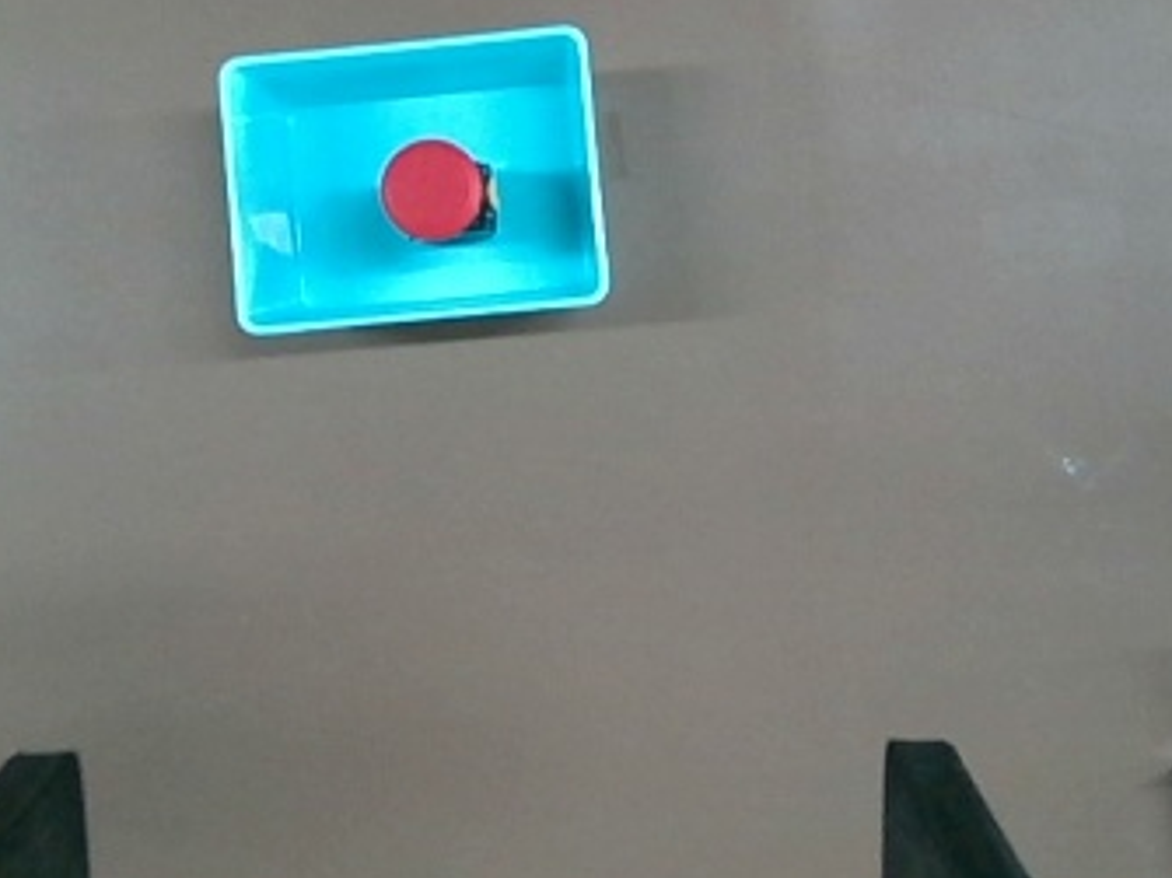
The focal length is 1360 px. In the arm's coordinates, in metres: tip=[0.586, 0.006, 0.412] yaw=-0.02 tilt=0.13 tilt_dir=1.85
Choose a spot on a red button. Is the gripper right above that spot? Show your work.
Red button: pixel (432, 183)
Where the gripper would land: (596, 448)
Offset right in the picture ~ -0.057 m
Offset up in the picture ~ 0.107 m
Picture right, in the arm's axes = (cos(yaw), sin(yaw)) = (cos(-0.02), sin(-0.02)) = (1.000, -0.020)
Picture up, in the arm's axes = (-sin(yaw), cos(yaw)) = (0.020, 1.000)
Move = offset right * picture right + offset up * picture up = -0.057 * (1.000, -0.020) + 0.107 * (0.020, 1.000) = (-0.055, 0.108) m
New position = tip + move = (0.586, 0.006) + (-0.055, 0.108) = (0.531, 0.114) m
Length of the move = sqrt((-0.055)**2 + 0.108**2) = 0.121 m
Lined up (within 0.02 m)? 0.121 >= 0.02, so no
